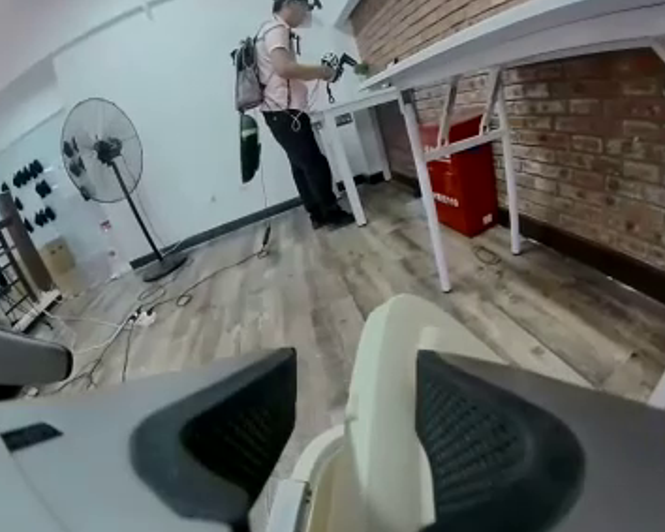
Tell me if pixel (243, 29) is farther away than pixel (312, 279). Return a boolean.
true

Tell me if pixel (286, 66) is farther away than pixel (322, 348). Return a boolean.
true

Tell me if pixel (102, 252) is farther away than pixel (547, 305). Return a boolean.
true

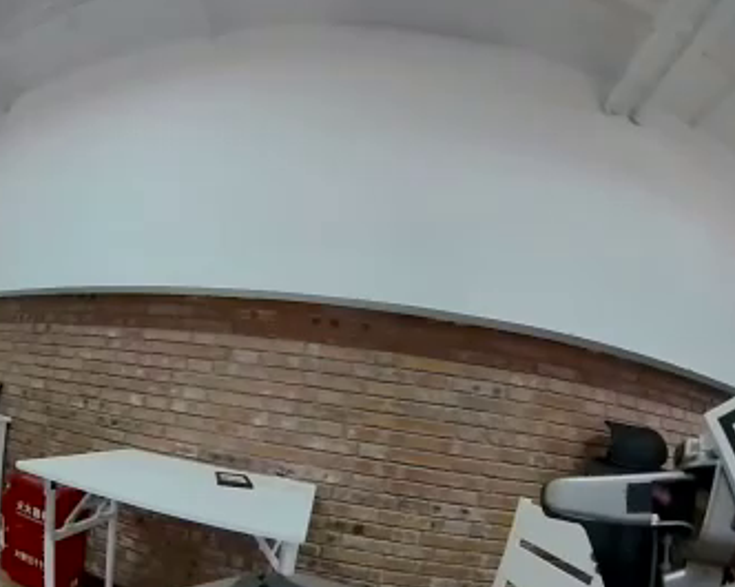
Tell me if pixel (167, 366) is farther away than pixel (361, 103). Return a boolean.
false

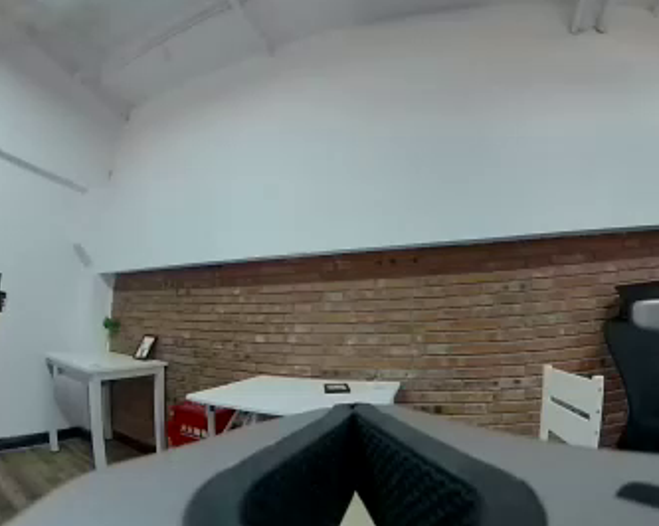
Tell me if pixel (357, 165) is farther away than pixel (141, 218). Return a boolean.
false

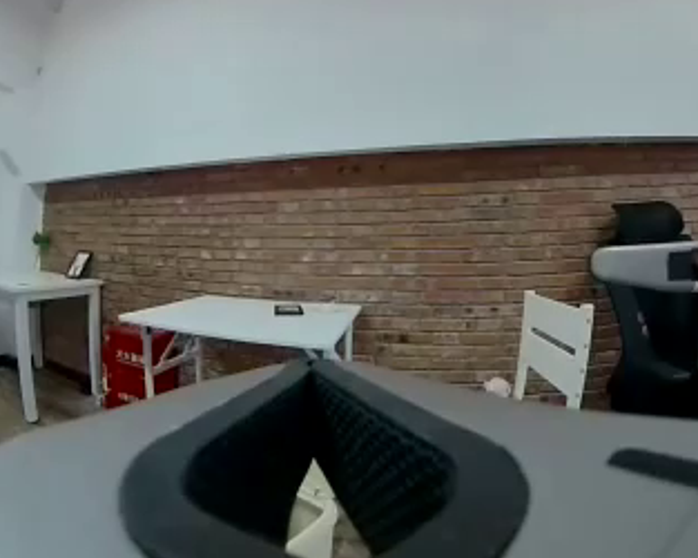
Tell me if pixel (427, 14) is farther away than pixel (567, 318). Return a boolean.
true

